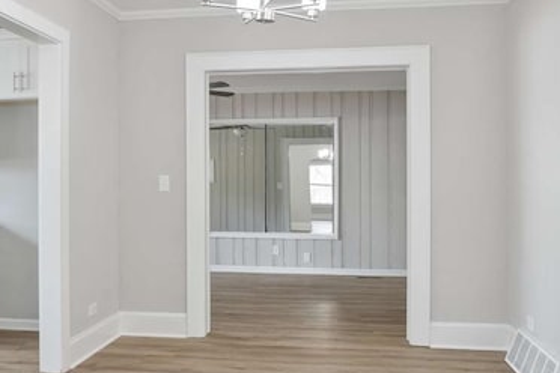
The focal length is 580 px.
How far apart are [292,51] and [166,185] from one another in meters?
1.46

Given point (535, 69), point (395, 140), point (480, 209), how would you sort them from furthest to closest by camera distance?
point (395, 140) → point (480, 209) → point (535, 69)

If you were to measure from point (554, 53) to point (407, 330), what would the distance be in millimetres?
2318

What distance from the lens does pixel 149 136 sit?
4.67 m

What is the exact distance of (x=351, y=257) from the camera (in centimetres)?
808

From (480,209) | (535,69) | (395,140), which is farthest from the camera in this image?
(395,140)

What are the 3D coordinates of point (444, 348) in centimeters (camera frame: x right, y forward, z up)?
(122, 443, -121)

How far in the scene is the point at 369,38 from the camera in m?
4.55

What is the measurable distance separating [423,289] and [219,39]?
2504mm

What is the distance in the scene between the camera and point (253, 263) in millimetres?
8348

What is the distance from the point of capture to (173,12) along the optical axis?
460 centimetres

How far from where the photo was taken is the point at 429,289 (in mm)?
4483

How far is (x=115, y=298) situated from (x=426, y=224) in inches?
98.5

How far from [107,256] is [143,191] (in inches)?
23.7

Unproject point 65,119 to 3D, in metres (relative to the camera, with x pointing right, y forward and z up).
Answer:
(-1.42, 3.75, 0.44)

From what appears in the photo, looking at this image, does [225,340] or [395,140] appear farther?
[395,140]

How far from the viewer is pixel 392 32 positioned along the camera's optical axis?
4.54 meters

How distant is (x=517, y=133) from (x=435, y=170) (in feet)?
2.00

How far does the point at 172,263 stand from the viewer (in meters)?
4.65

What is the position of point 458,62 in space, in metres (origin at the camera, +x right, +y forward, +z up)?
(1.32, 4.50, 0.92)

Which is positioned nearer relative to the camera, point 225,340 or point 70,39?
point 70,39

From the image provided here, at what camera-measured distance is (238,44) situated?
15.2 feet
